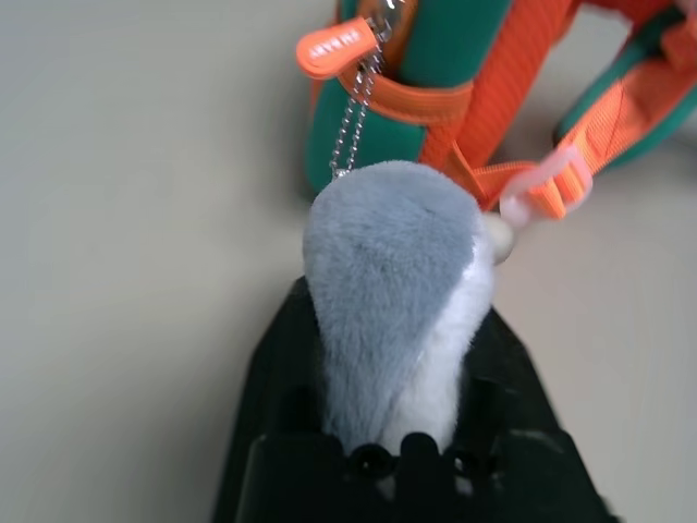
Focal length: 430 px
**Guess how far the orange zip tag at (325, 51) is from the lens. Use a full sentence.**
The camera is separated from the orange zip tag at (325, 51) by 139 mm.

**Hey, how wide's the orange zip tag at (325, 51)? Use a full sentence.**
From the image, the width of the orange zip tag at (325, 51) is estimated at 14 mm.

